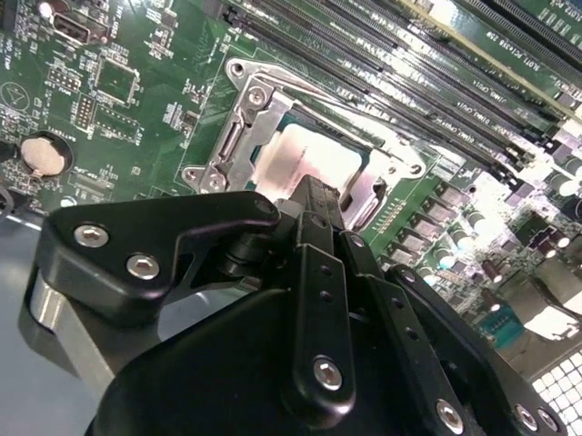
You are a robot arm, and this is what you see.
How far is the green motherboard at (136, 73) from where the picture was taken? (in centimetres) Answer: The green motherboard at (136, 73) sits about 15.6 cm away.
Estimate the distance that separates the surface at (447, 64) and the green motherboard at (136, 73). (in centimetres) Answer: roughly 13.3 cm
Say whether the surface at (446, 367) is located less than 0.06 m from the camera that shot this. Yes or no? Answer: No.
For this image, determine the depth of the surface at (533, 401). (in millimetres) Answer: About 87 mm.
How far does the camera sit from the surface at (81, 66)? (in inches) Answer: It's roughly 6.1 in from the lens.
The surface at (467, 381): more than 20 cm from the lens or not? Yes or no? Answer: No.
